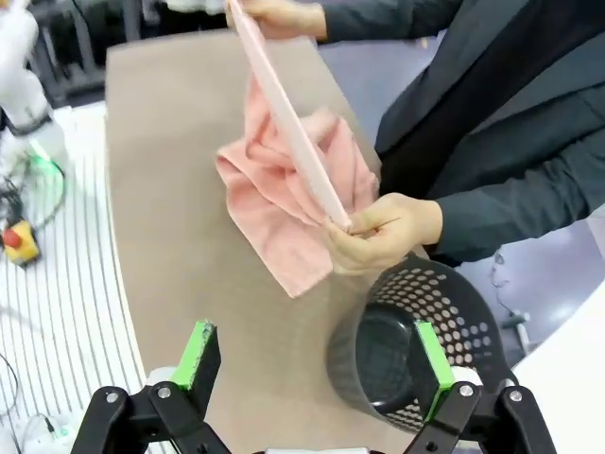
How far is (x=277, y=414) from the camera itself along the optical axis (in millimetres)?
510

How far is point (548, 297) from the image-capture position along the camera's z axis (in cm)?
191.6

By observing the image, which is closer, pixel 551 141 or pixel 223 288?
pixel 551 141

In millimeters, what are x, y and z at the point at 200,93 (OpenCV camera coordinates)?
(-247, -337, 751)

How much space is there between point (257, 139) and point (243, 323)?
361mm

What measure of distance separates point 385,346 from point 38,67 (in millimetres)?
2192

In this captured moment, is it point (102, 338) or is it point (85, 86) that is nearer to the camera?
point (102, 338)

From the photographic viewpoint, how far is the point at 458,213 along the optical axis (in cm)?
38.8

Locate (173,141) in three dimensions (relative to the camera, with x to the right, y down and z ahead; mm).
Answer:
(-278, -196, 678)

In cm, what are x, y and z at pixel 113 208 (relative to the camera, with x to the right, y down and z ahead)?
(-36.4, -4.8, 58.6)

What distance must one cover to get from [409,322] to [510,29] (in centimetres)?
54.3

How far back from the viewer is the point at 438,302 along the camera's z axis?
1.730 feet

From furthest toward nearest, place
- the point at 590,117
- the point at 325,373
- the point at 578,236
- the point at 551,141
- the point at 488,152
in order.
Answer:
the point at 578,236, the point at 325,373, the point at 488,152, the point at 551,141, the point at 590,117

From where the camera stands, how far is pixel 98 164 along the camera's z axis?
0.773 metres

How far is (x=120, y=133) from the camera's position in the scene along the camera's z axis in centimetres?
65.6

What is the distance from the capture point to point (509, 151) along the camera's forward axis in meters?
0.469

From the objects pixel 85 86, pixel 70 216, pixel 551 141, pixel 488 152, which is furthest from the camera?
pixel 85 86

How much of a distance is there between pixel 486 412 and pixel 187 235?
0.583 meters

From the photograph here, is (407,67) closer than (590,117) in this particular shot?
No

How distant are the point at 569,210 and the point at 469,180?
21.0cm

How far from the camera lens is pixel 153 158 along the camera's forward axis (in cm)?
64.9

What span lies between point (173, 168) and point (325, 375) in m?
0.490

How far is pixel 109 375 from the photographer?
586 mm
